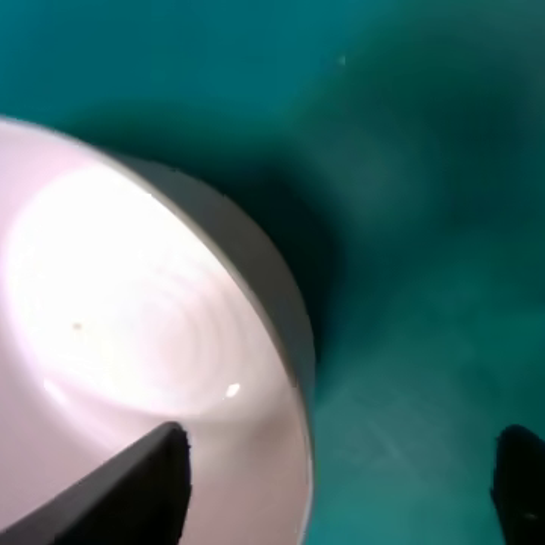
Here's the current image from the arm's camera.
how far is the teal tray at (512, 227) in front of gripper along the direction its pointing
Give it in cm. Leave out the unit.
3.5
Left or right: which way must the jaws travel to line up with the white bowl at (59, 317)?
left
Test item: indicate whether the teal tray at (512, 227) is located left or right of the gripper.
right
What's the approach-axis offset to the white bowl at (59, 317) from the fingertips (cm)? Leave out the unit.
4.3
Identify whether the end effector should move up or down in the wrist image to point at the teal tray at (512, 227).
up
